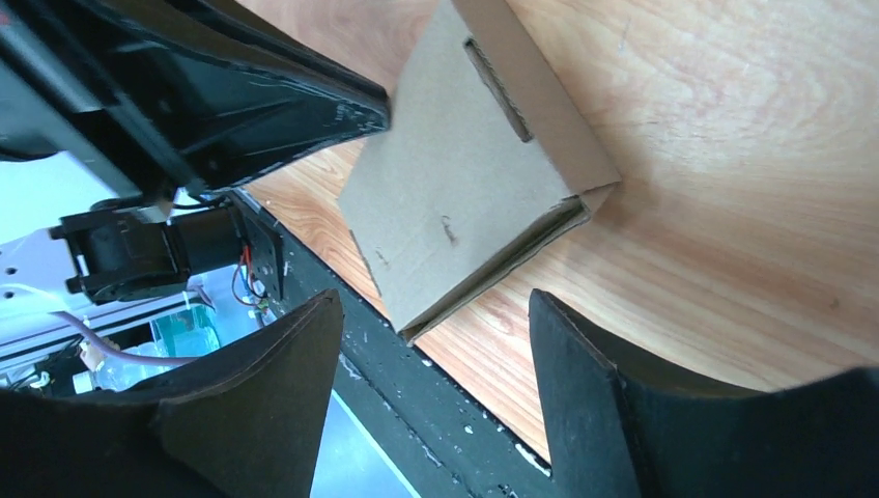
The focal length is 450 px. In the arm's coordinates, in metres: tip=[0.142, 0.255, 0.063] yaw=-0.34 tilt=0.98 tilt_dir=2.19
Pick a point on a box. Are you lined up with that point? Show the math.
Box: pixel (486, 173)
Going straight down, the gripper lands at: (469, 280)
Gap right in the image ≈ 0.006 m
Gap up in the image ≈ 0.040 m
Image right, in the arm's axes = (cos(yaw), sin(yaw)) = (cos(-0.34), sin(-0.34)) = (0.943, -0.333)
Image up, in the arm's axes = (-sin(yaw), cos(yaw)) = (0.333, 0.943)
Move = gap right × image right + gap up × image up = 0.006 × (0.943, -0.333) + 0.040 × (0.333, 0.943) = (0.019, 0.036) m
New position = tip + move = (0.142, 0.255) + (0.019, 0.036) = (0.161, 0.291) m
Distance to move = √(0.019² + 0.036²) = 0.041 m
Lined up (within 0.02 m)? 0.041 ≥ 0.02, so no
